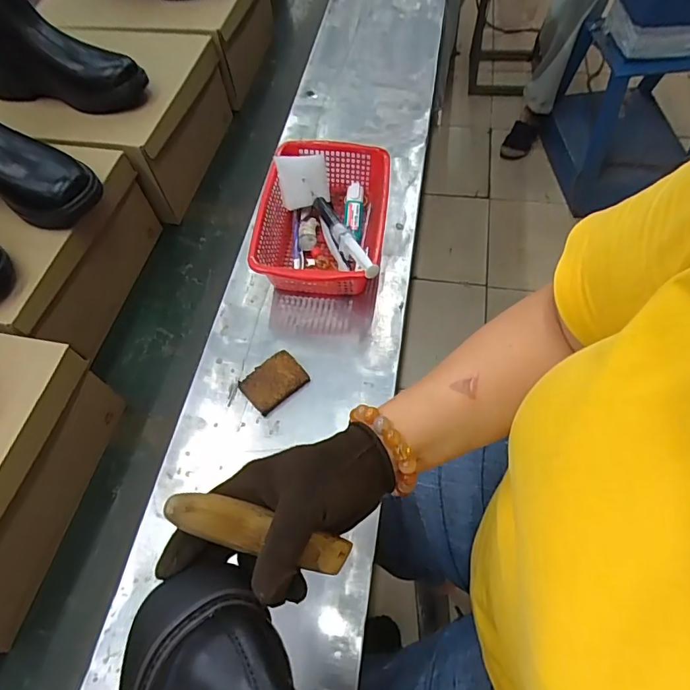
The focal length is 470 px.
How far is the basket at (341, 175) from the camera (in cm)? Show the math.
Endpoints: (318, 139), (318, 296)
Real size ≈ 20.0 cm
Size in pixels = 296 - 139 = 157 px
Distance from the camera = focal length · real size / size in pixels = 470 · 20.0 / 157 = 59.9 cm
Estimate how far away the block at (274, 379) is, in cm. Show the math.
Endpoints: (249, 401), (298, 362)
Real size ≈ 6.9 cm
Size in pixels = √((298 - 249)² + (401 - 362)²) = 63 px
Distance from the camera = focal length · real size / size in pixels = 470 · 6.9 / 63 = 51.5 cm
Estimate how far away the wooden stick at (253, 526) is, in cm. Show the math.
Endpoints: (165, 502), (345, 562)
Real size ≈ 11.4 cm
Size in pixels = √((345 - 165)² + (562 - 502)²) = 190 px
Distance from the camera = focal length · real size / size in pixels = 470 · 11.4 / 190 = 28.2 cm
